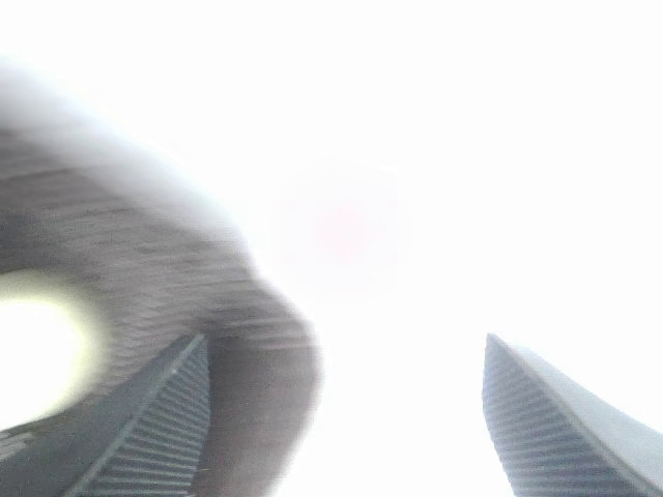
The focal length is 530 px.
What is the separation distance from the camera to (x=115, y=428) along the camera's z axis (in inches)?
3.19

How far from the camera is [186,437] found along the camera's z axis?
4.19 inches

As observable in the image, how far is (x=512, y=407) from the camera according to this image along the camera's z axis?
105 mm

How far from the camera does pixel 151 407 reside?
0.090 metres

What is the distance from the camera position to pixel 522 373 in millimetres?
99

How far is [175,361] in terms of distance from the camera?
0.104 metres

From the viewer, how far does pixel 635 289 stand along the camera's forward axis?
25.2 centimetres

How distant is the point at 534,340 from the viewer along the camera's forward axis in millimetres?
255

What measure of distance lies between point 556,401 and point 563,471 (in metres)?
0.011

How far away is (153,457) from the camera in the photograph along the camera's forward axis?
0.091 m

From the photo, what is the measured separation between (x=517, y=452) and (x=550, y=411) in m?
0.020

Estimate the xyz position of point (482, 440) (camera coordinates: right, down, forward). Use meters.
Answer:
(0.073, 0.101, 0.264)

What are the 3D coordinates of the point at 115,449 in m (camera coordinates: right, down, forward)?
(-0.031, 0.030, 0.076)

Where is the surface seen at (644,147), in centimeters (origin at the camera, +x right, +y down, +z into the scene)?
(14.0, -4.0, 24.2)
